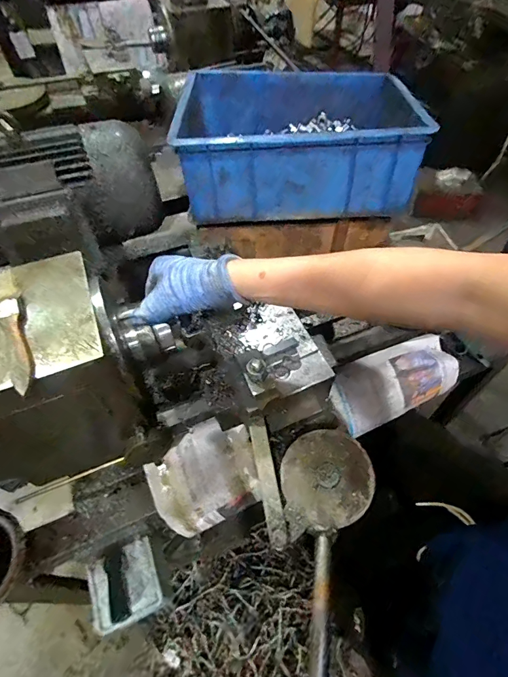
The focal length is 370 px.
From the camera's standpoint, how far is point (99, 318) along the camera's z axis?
1.223ft

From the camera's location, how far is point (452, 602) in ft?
1.27

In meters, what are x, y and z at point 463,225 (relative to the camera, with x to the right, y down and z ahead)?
(1.218, -0.658, 2.059)

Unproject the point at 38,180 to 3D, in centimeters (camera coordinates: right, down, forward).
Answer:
(-32.0, -23.7, 57.4)

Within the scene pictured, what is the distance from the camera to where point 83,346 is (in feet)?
1.14

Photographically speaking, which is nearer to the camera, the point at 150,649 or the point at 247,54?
the point at 150,649

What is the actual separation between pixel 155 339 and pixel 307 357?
17.8 cm

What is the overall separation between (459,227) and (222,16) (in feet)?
5.46

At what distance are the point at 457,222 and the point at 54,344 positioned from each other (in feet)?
7.51

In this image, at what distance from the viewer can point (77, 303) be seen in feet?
1.24

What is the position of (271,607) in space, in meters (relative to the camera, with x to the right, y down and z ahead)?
(0.049, 0.711, 0.976)

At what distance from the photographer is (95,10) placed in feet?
6.94

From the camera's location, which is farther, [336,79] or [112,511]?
[336,79]

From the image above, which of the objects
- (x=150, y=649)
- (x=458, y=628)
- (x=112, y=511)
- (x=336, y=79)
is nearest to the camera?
(x=458, y=628)

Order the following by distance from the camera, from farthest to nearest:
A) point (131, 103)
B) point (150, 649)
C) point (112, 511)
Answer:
1. point (131, 103)
2. point (150, 649)
3. point (112, 511)

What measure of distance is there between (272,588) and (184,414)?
2.565 feet

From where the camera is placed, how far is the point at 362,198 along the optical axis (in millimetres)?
614

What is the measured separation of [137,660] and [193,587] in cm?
21.3

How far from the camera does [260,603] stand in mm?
981

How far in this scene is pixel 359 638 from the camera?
1.640 feet

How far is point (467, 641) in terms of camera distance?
329 mm

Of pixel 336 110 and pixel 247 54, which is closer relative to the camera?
pixel 336 110

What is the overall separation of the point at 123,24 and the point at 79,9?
23.2 centimetres
